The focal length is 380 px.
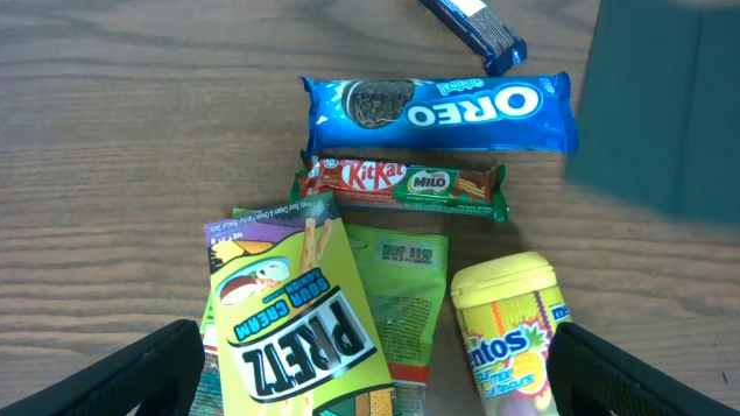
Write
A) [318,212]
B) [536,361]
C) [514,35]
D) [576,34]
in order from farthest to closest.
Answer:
[576,34] → [514,35] → [318,212] → [536,361]

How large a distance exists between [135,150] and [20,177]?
0.078 m

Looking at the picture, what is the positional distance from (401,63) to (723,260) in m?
0.262

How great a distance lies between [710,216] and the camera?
0.847 ft

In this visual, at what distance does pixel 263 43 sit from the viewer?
0.974 ft

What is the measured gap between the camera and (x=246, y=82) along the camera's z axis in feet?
0.938

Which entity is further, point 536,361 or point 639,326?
point 639,326

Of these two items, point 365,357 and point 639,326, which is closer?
point 365,357

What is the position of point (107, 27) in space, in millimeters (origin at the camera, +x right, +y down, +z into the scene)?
(-209, -144, 300)

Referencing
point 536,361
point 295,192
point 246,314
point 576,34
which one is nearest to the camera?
point 536,361

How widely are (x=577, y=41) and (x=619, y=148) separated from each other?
0.317 feet

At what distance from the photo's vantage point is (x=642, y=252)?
9.84 inches

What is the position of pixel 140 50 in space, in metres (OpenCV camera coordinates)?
(-0.179, -0.122, 0.293)

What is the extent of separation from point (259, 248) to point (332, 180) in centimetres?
6.2

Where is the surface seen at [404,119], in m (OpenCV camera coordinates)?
(0.022, -0.056, 0.239)

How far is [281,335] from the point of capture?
0.192 m

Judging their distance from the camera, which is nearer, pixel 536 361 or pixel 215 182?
pixel 536 361

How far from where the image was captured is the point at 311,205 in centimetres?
22.8

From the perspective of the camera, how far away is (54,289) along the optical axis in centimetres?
23.7

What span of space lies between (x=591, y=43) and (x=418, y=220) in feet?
0.684

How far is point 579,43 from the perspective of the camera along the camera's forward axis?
11.87 inches

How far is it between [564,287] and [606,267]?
0.108ft

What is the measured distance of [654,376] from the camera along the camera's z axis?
0.065 metres
